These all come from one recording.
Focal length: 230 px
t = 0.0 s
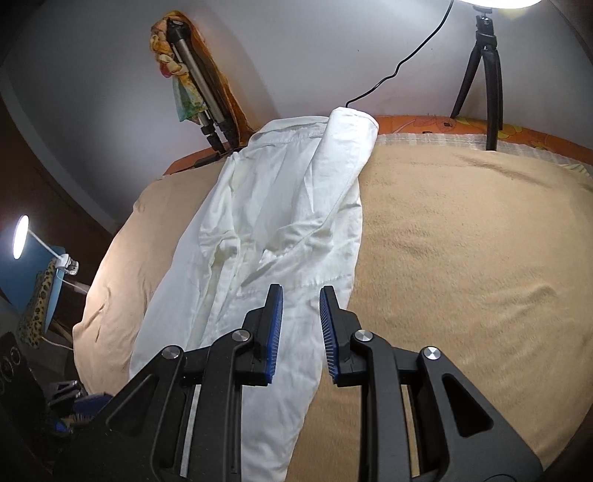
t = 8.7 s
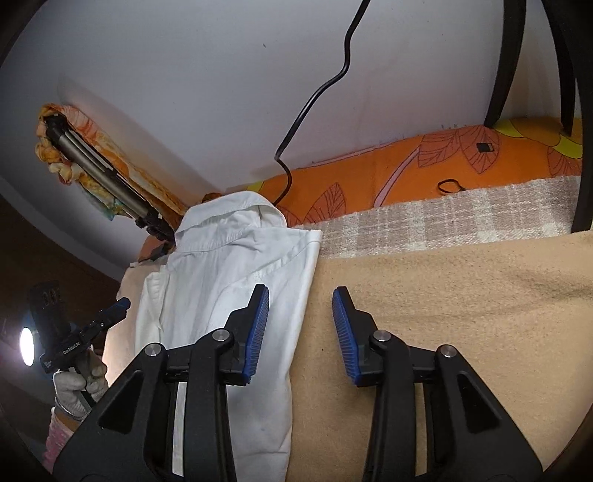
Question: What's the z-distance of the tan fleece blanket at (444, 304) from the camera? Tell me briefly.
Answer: Its depth is about 91 mm.

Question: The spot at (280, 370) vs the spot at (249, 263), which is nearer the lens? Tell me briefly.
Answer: The nearer one is the spot at (280, 370).

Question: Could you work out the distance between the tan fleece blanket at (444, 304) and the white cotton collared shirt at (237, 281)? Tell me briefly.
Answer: About 131 mm, straight-line.

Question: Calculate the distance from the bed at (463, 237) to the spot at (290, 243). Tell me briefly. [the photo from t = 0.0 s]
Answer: roughly 157 mm

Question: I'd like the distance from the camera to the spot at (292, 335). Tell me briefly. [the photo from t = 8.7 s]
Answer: About 118 mm.

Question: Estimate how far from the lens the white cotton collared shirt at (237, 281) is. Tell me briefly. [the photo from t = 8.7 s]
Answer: Roughly 156 mm from the viewpoint.

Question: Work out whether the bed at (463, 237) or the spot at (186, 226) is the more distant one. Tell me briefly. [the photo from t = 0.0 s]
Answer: The spot at (186, 226), by depth.

